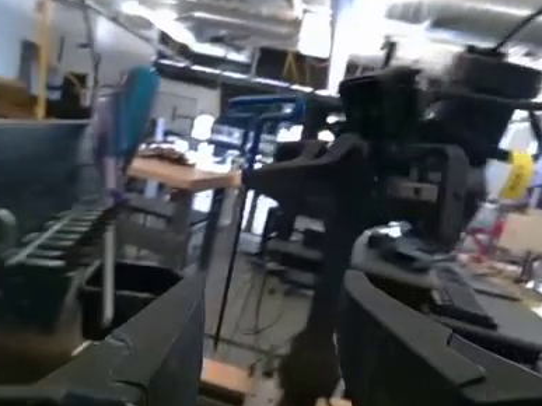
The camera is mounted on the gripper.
Please compare pixel column 97, row 216 and pixel column 433, row 364 and say which is nearer to the camera.
Answer: Pixel column 433, row 364.
When you look at this picture and think about how far things are from the camera, which would you say is nearer, pixel column 496, row 307 or pixel column 411, row 7?
Answer: Pixel column 496, row 307.
From where this photo was taken, how far away is pixel column 388, row 312?
Answer: Around 85 mm.
